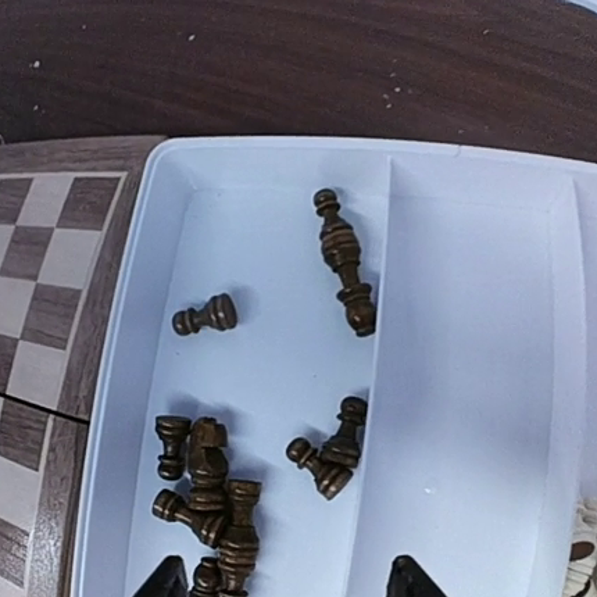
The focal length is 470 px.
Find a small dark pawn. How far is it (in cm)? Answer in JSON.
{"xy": [339, 450], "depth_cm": 17.6}
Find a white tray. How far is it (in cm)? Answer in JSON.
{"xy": [540, 354], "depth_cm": 18.0}
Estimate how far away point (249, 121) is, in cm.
24.1
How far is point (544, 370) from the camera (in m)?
0.178
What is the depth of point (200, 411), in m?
0.203
